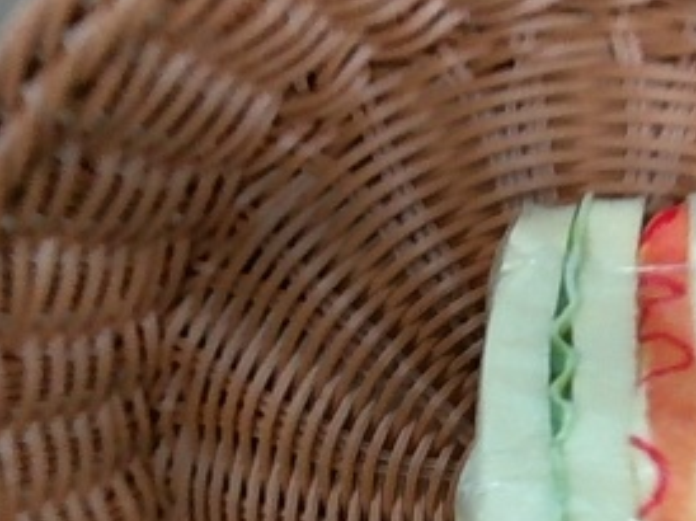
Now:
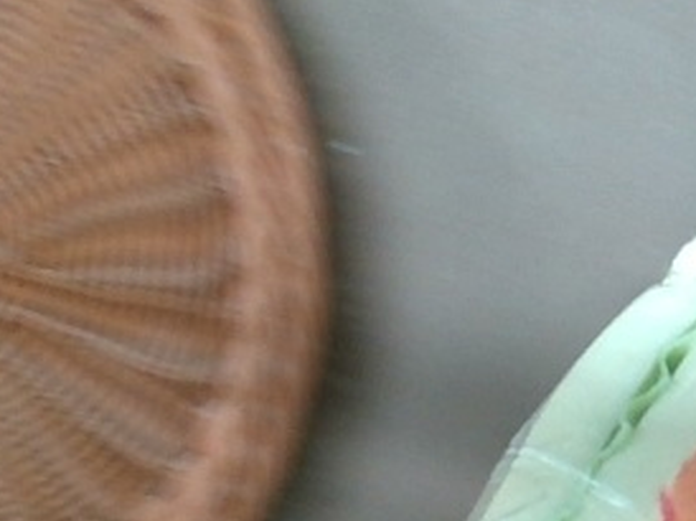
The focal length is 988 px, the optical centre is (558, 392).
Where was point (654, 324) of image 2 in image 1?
moved
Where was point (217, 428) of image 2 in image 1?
out of view
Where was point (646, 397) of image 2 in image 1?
moved
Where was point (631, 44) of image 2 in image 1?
out of view
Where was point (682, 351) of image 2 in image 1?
moved
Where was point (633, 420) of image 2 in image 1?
moved
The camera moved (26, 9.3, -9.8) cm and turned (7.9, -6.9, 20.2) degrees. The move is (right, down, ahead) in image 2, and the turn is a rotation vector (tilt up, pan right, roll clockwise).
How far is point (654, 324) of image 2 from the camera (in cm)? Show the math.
In image 1: it moved, so can't triangulate
Depth by eye ≈ 19.5 cm
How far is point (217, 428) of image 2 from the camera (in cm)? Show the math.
In image 1: out of view, so can't triangulate
Depth by eye ≈ 29.8 cm
